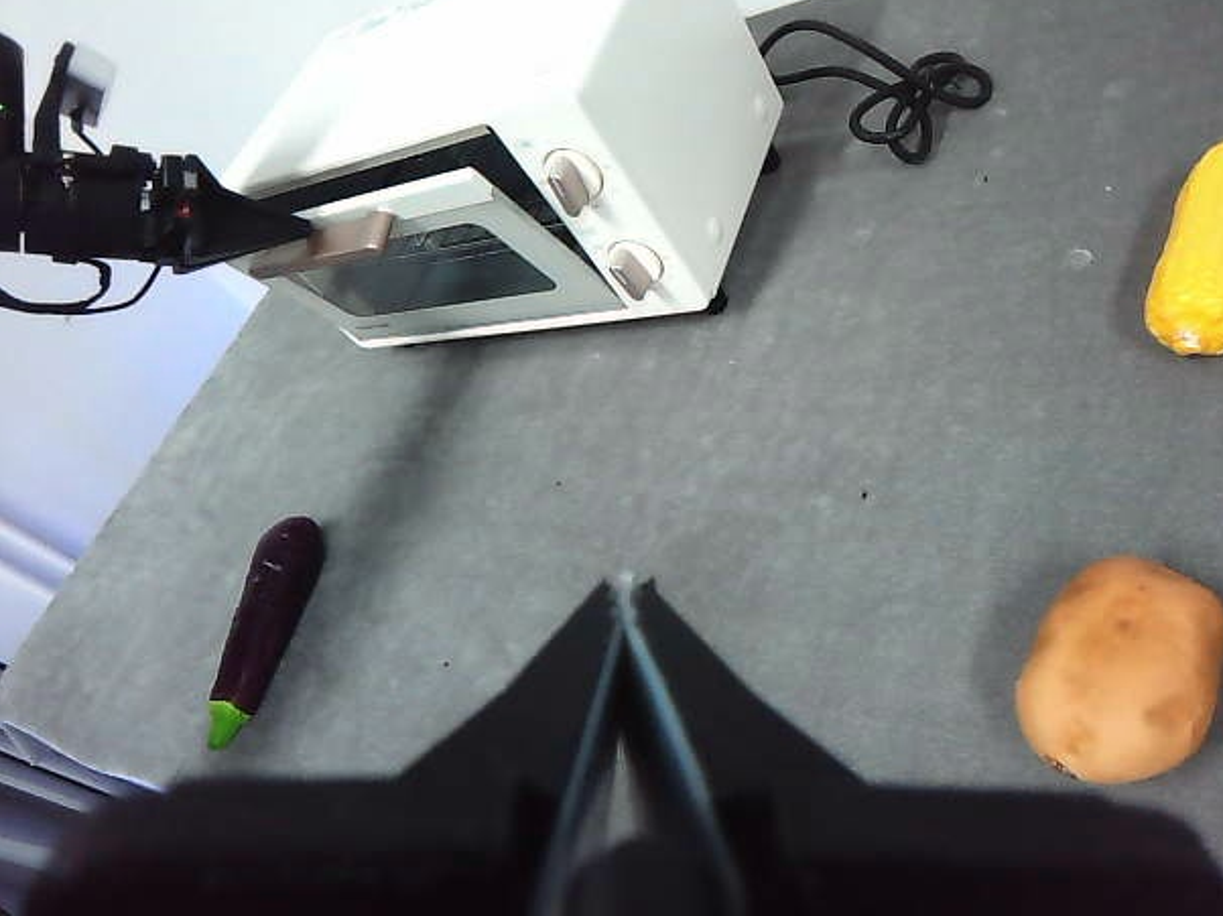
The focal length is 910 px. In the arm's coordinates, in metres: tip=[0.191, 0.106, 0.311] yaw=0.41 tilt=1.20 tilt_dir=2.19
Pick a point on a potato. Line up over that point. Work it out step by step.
Potato: pixel (1124, 669)
Spot straight below the gripper: below the image
Offset right in the image ≈ 0.075 m
Offset up in the image ≈ 0.095 m
Image right, in the arm's axes = (cos(yaw), sin(yaw)) = (cos(0.41), sin(0.41)) = (0.917, 0.399)
Image up, in the arm's axes = (-sin(yaw), cos(yaw)) = (-0.399, 0.917)
Move = offset right × image right + offset up × image up = 0.075 × (0.917, 0.399) + 0.095 × (-0.399, 0.917) = (0.031, 0.117) m
Goal = tip + move = (0.191, 0.106) + (0.031, 0.117) = (0.222, 0.223) m
Length of the move = √(0.031² + 0.117²) = 0.121 m
Lined up before moving (within 0.02 m)? 0.121 ≥ 0.02, so no
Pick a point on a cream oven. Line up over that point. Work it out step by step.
Cream oven: pixel (557, 84)
Spot straight below the gripper: below the image
Offset right in the image ≈ -0.086 m
Offset up in the image ≈ 0.401 m
Image right, in the arm's axes = (cos(yaw), sin(yaw)) = (cos(0.41), sin(0.41)) = (0.917, 0.399)
Image up, in the arm's axes = (-sin(yaw), cos(yaw)) = (-0.399, 0.917)
Move = offset right × image right + offset up × image up = -0.086 × (0.917, 0.399) + 0.401 × (-0.399, 0.917) = (-0.239, 0.333) m
Goal = tip + move = (0.191, 0.106) + (-0.239, 0.333) = (-0.048, 0.439) m
Length of the move = √((-0.239)² + 0.333²) = 0.410 m
Lined up before moving (within 0.02 m)? 0.410 ≥ 0.02, so no
